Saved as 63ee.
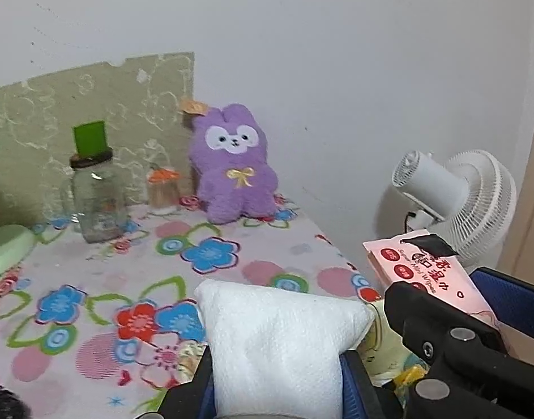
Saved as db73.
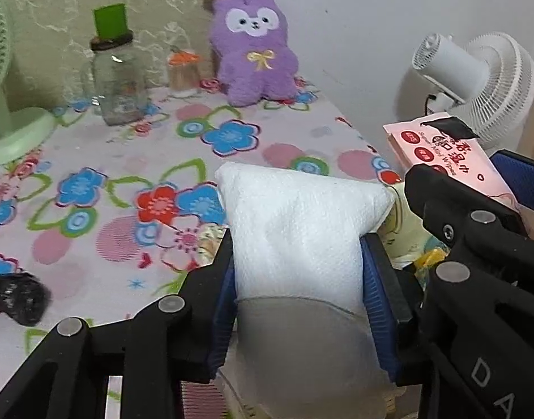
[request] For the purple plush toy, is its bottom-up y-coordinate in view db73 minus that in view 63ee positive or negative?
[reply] positive
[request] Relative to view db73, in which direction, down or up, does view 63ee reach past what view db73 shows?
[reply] up
